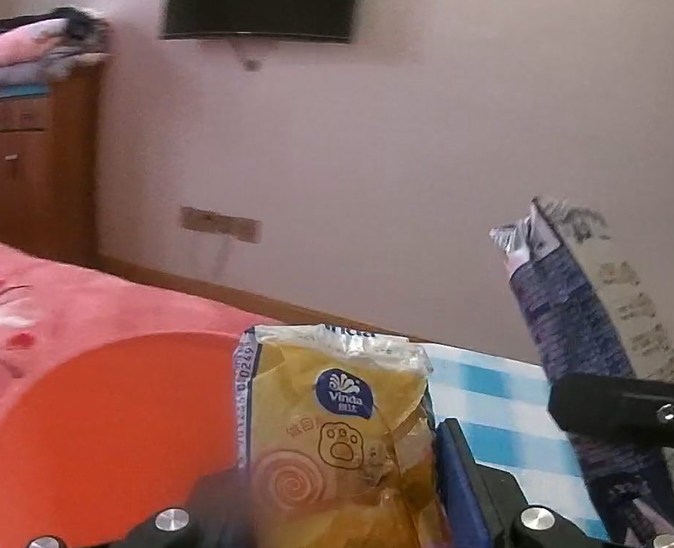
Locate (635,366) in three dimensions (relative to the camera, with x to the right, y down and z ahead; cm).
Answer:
(9.3, 2.7, 11.8)

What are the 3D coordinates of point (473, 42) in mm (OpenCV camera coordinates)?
(416, -739, 1251)

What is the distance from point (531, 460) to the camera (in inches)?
15.29

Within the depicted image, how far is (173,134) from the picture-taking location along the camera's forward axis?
5.368 feet

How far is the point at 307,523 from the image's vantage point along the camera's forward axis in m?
0.084

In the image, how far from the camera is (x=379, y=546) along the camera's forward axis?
8.4cm

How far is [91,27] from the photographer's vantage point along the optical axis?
1.377 meters

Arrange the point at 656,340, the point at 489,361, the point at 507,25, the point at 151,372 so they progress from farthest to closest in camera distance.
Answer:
the point at 507,25, the point at 489,361, the point at 151,372, the point at 656,340

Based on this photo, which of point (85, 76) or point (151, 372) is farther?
point (85, 76)

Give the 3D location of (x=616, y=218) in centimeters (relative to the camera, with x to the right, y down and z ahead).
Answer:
(93.0, -20.8, 130.5)

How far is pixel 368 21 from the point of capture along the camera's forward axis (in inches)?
51.72

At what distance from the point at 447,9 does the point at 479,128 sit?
408mm

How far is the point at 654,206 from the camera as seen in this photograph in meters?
1.249

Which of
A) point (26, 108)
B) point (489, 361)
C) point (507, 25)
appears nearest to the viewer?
point (489, 361)

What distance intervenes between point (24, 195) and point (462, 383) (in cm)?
186.1

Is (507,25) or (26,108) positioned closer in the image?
(507,25)

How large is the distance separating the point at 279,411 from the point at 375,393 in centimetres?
2.5

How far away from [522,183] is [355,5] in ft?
2.540

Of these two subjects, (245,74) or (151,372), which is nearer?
(151,372)

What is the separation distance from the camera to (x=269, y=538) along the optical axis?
81 mm

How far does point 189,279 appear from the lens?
183.5cm

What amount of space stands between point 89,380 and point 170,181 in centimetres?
160.1

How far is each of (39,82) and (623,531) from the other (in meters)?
1.903
